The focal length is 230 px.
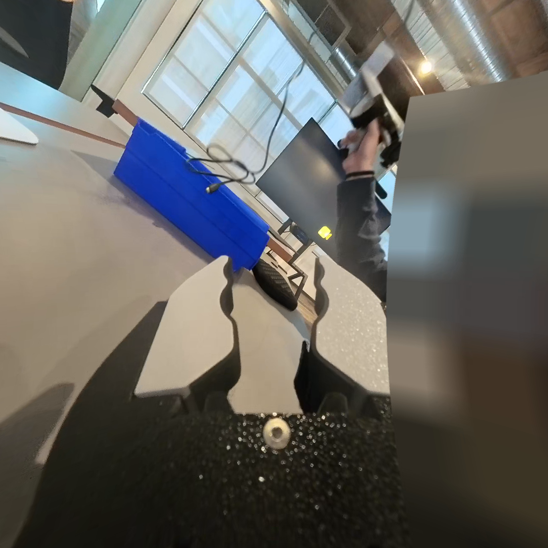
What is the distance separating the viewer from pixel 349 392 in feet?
0.212

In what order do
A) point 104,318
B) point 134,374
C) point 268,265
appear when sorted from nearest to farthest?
1. point 134,374
2. point 104,318
3. point 268,265

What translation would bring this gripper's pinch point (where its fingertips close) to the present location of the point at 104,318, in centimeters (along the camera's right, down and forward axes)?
(-12.5, 4.1, 2.5)

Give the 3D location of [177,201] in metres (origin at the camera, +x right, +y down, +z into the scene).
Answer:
(-0.168, -0.126, 0.400)

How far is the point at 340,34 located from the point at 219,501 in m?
4.018

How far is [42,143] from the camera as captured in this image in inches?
11.76

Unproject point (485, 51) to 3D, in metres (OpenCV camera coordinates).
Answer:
(1.629, -1.715, 1.770)

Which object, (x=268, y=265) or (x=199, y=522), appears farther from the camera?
(x=268, y=265)

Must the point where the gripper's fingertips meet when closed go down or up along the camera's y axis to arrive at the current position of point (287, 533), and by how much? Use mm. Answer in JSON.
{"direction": "down", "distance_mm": 52}

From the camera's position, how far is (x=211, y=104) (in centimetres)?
362.8

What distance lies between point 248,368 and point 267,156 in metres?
4.274

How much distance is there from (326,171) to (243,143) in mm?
1836

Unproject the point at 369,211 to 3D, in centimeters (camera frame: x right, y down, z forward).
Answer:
(20.9, -13.5, 50.2)

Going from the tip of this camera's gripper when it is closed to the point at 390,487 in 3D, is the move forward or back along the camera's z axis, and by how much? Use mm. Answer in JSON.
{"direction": "back", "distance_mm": 101}

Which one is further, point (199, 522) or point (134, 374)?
point (134, 374)

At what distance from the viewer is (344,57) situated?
2.875 meters

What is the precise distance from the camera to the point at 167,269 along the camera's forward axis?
0.285 metres

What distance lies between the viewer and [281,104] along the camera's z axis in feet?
12.212

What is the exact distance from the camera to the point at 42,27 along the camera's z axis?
824mm

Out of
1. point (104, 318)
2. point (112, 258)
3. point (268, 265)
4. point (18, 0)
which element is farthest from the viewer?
point (18, 0)

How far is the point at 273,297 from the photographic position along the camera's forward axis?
1.670 ft

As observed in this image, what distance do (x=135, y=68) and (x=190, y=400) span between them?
4840 millimetres

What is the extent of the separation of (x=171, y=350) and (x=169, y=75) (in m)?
4.768

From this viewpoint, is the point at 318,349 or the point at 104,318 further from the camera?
the point at 104,318

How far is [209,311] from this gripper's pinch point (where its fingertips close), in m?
0.066

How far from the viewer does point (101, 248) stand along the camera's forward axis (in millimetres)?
226

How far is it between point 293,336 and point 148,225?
30.3 cm
